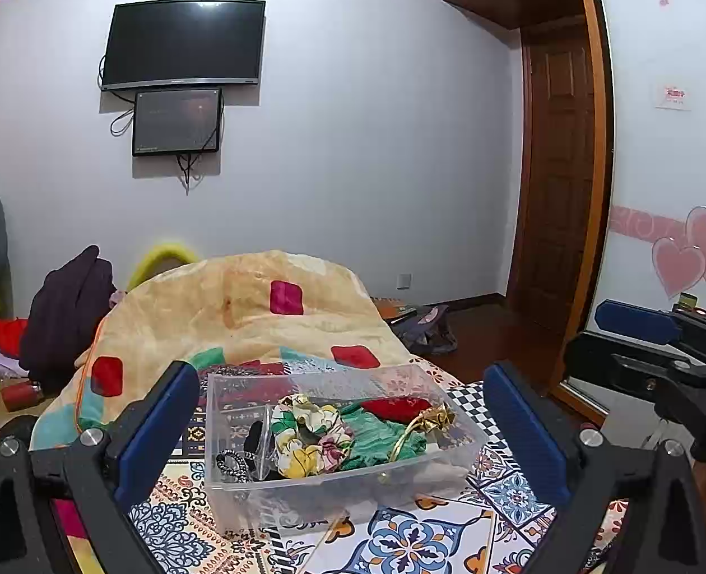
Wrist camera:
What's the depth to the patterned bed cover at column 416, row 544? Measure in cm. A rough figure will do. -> about 24 centimetres
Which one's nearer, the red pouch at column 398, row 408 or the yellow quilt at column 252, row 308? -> the red pouch
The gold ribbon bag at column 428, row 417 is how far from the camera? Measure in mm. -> about 315 millimetres
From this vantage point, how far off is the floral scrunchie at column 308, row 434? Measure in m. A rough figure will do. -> about 0.29 metres
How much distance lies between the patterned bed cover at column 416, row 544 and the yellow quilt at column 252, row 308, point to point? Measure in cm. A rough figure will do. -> about 64 centimetres
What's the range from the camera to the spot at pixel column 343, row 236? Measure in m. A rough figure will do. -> about 1.78 metres
